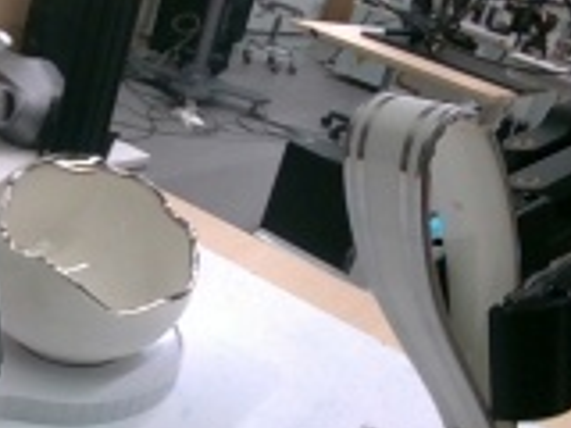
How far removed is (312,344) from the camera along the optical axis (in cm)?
60.7

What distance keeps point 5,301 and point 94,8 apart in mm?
1143

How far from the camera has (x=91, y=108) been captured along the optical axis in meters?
1.502

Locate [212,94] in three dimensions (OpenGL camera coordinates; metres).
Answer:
(-0.361, 0.587, -3.764)

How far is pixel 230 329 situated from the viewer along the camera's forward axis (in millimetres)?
589

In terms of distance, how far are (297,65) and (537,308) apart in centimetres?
532.3

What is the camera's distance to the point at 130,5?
1.456 meters

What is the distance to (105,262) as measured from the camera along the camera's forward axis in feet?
1.668

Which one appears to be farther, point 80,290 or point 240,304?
point 240,304

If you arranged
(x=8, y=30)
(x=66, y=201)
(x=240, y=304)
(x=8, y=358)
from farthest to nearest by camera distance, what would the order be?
(x=8, y=30)
(x=240, y=304)
(x=66, y=201)
(x=8, y=358)

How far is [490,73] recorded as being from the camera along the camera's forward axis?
6.830ft

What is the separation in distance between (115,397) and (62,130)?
3.822 feet

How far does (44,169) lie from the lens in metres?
0.455

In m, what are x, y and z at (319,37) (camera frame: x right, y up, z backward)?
(0.091, 0.486, -2.116)

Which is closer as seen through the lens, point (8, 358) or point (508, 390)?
point (508, 390)

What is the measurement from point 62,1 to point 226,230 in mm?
2652

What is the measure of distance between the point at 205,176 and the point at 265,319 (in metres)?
2.216

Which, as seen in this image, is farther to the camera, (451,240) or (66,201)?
(66,201)

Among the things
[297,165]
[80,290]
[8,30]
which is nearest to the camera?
[80,290]

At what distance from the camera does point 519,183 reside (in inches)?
7.06

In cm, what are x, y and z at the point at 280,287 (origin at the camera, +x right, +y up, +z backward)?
(-0.5, -6.4, -68.3)

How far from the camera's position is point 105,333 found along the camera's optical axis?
42.4 cm

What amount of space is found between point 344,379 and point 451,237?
0.460m
